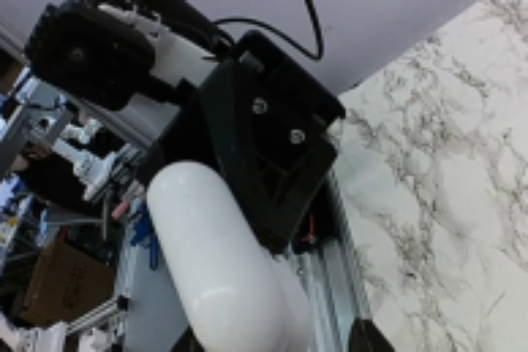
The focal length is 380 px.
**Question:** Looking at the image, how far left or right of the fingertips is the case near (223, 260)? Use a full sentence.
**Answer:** In the left-right direction, the case near (223, 260) is displaced from the claw by 0.5 inches to the left.

